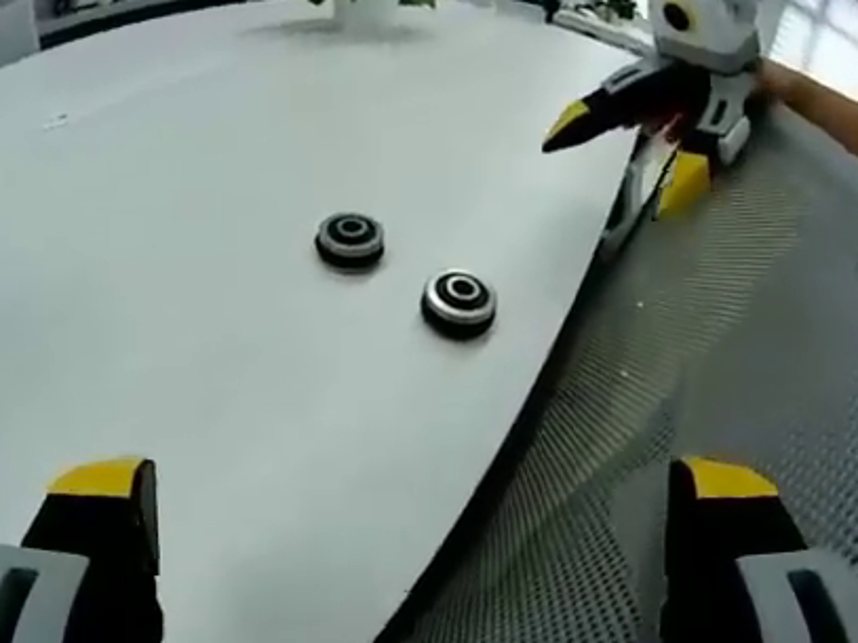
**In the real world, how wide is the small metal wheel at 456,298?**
43 millimeters

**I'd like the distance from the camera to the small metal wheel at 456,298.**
250 millimeters

